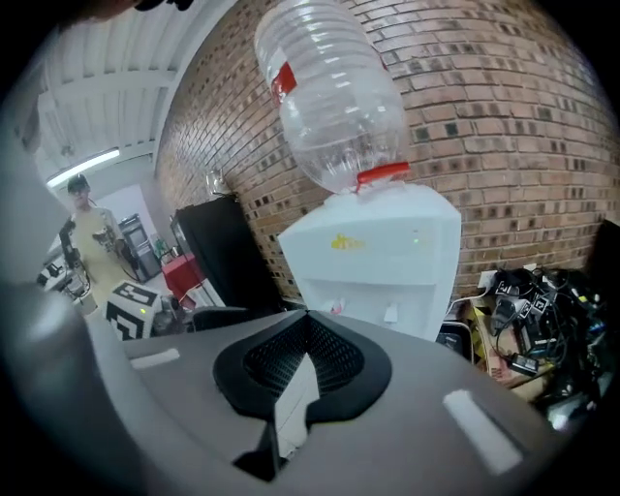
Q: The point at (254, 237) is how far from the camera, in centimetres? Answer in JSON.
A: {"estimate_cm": 100.1}
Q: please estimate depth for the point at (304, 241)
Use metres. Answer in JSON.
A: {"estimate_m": 0.252}
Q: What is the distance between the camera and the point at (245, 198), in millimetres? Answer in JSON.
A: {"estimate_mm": 874}
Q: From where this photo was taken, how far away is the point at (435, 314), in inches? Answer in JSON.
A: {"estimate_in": 7.5}
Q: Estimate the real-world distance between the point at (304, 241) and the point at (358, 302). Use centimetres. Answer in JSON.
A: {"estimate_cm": 15.6}
